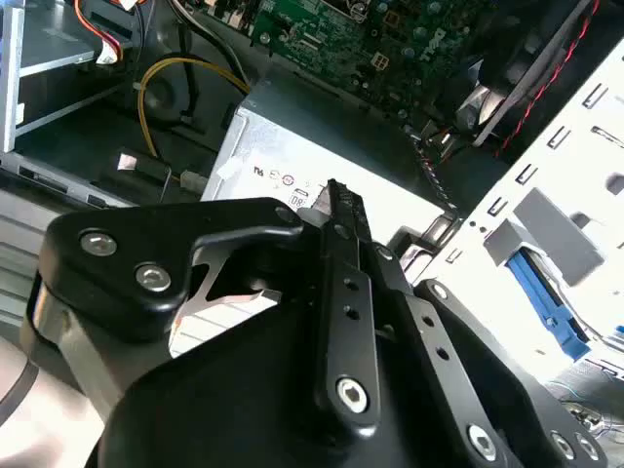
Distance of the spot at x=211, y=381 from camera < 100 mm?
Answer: yes
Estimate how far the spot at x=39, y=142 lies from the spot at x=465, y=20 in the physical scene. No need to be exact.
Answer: I get 316 mm.
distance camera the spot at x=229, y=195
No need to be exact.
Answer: 225 mm from the camera.
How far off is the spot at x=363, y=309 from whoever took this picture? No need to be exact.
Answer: That's 85 mm.
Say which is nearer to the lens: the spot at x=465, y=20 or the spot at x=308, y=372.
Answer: The spot at x=308, y=372 sits closer.
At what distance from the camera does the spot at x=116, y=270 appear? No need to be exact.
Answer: I'd say 70 mm.
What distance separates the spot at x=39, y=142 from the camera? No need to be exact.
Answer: The depth is 250 mm.
